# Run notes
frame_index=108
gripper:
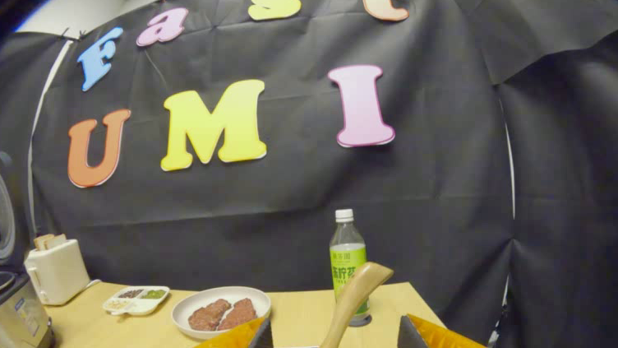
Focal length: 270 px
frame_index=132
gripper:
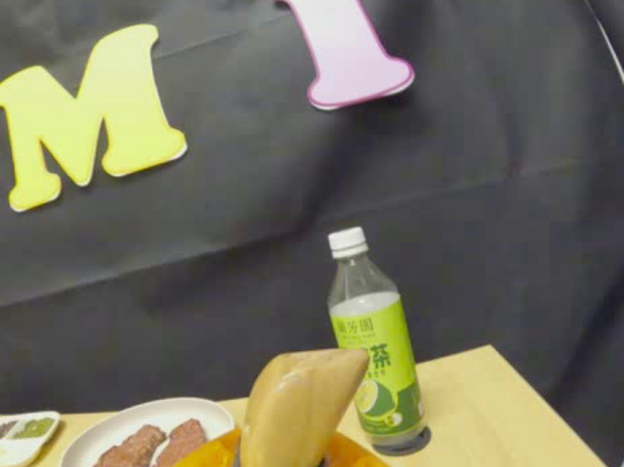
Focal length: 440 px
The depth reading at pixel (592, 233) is 23.1 in.
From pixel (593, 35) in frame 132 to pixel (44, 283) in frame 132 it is 42.7 in.
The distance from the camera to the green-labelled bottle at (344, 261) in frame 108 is 15.3 in.
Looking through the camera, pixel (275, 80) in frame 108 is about 31.4 in away.
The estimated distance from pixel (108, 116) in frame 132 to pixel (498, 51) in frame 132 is 25.7 in.
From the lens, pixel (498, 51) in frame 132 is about 23.1 in away.
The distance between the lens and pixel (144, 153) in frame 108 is 29.9 in.
